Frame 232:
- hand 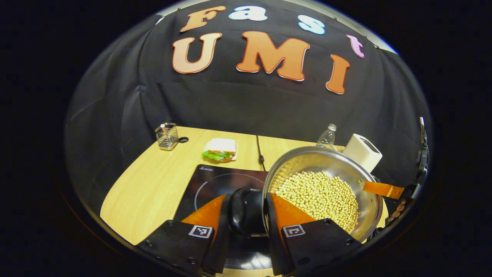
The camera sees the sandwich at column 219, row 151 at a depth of 17.4 inches.
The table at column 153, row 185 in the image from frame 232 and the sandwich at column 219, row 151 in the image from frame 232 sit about 10.9 inches from each other.
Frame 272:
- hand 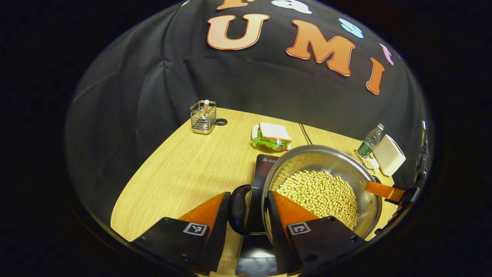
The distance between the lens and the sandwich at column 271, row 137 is 14.7 inches.
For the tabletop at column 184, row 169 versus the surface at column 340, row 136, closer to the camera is the tabletop at column 184, row 169.
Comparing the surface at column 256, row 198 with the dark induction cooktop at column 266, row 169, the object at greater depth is the dark induction cooktop at column 266, row 169.
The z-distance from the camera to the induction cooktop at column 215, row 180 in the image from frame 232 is 12.3 inches.
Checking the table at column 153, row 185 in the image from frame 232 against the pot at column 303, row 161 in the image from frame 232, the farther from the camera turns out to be the table.
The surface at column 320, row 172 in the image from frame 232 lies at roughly 9.6 inches from the camera.
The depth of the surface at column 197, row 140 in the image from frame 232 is 22.0 inches.
